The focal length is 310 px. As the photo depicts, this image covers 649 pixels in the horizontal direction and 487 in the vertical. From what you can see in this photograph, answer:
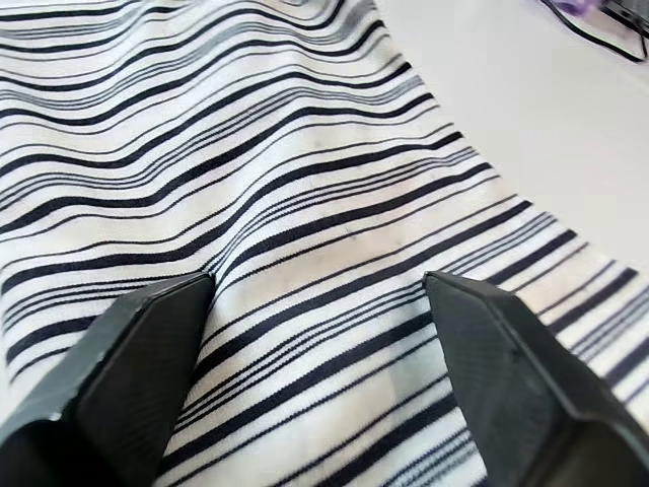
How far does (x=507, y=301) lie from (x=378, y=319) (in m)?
0.04

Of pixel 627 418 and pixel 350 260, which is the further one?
pixel 350 260

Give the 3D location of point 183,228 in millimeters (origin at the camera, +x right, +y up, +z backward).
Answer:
(-48, 11, -107)

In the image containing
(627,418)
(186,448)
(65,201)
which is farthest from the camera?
(65,201)

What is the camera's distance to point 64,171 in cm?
10.6

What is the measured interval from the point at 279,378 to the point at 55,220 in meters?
0.09

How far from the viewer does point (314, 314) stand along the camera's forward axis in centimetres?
9.1

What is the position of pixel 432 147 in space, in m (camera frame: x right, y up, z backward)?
(0.048, 0.050, -0.136)

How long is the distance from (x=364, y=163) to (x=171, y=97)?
0.274ft

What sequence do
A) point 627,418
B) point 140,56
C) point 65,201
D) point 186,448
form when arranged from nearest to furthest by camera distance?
point 627,418 → point 186,448 → point 65,201 → point 140,56

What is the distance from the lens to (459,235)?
116mm

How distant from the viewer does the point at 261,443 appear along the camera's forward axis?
0.08 meters

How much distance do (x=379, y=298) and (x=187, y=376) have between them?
5.9 cm

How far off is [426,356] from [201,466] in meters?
0.07

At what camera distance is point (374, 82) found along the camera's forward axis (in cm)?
15.2

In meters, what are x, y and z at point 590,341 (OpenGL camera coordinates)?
(0.087, -0.026, -0.100)

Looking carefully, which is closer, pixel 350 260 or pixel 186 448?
pixel 186 448

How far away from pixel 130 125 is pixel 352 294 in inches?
4.32

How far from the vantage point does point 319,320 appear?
0.09m

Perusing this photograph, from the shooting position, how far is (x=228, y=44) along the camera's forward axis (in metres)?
0.14

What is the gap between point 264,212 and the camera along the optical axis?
0.10 m

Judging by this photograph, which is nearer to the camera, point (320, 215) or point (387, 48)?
point (320, 215)

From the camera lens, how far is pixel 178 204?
0.359 ft
